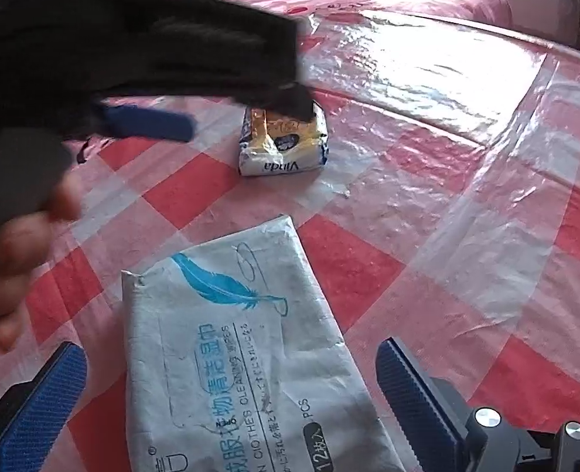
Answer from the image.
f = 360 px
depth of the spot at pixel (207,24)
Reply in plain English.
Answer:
The spot at pixel (207,24) is at a depth of 8.3 cm.
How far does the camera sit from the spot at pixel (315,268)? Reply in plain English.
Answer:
The spot at pixel (315,268) has a depth from the camera of 16.7 cm.
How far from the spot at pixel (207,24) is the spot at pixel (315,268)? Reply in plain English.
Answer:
In the real scene, the spot at pixel (315,268) and the spot at pixel (207,24) are separated by 11.5 cm, point to point.
